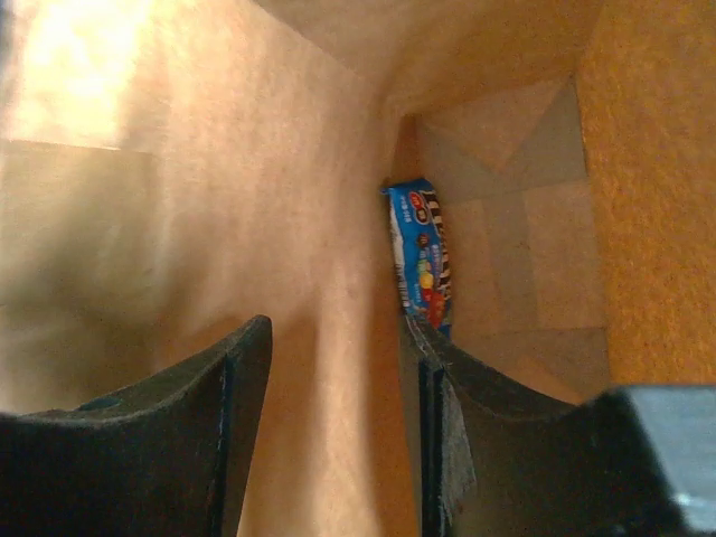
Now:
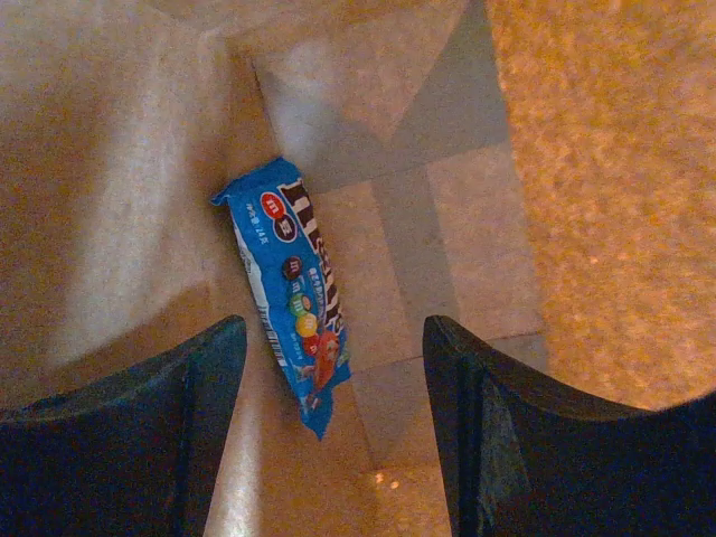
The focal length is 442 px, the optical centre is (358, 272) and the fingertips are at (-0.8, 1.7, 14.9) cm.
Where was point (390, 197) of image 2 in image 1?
[495, 211]
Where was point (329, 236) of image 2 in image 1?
[448, 233]
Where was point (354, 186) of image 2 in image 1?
[469, 201]
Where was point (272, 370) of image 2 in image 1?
[397, 310]
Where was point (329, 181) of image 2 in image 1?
[453, 196]
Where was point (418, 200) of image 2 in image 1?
[515, 216]
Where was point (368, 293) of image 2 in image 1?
[470, 279]
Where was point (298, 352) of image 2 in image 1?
[418, 297]
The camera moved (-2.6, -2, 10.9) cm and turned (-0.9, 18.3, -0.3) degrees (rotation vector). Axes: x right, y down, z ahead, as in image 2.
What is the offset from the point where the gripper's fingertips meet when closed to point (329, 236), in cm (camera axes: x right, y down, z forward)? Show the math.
In image 1: (448, 233)
Lens distortion: small
Corrected for the turn = (448, 233) rotated by (0.9, -18.3, 0.3) degrees = (306, 227)
Parallax in x = 306 − 329 = -23 px
Pixels from centre = 306 − 358 = -52 px
Depth = (focal length × move right − pixels from centre × move ahead) ÷ parallax = (442 × (-2.6) − (-52) × 10.9) ÷ (-23) = (-1149.2 − (-566.8)) ÷ (-23) = -582.4 ÷ (-23) = 25.3 cm
Right of the camera = (x − centre x) × depth ÷ focal length = (329 − 358) × 25.3 ÷ 442 = -1.7 cm
Down from the camera = (y − centre y) × depth ÷ focal length = (236 − 272) × 25.3 ÷ 442 = -2.1 cm
From the fingertips = (right, down, depth) − fingertips = (-1.7, -2.1, 25.3) − (-0.8, 1.7, 14.9) = (-0.9, -3.8, 10.4) cm
Between the fingers? no
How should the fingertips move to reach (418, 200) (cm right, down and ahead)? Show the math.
In image 1: (515, 216)
Lens distortion: small
Corrected for the turn = (515, 216) rotated by (0.9, -18.3, 0.3) degrees = (368, 213)
Parallax in x = 368 − 418 = -50 px
Pixels from centre = 368 − 358 = 10 px
Depth = (focal length × move right − pixels from centre × move ahead) ÷ parallax = (442 × (-2.6) − 10 × 10.9) ÷ (-50) = (-1149.2 − 109) ÷ (-50) = -1258.2 ÷ (-50) = 25.2 cm
Right of the camera = (x − centre x) × depth ÷ focal length = (418 − 358) × 25.2 ÷ 442 = 3.4 cm
Down from the camera = (y − centre y) × depth ÷ focal length = (200 − 272) × 25.2 ÷ 442 = -4.1 cm
From the fingertips = (right, down, depth) − fingertips = (3.4, -4.1, 25.2) − (-0.8, 1.7, 14.9) = (4.2, -5.8, 10.3) cm
Between the fingers? no
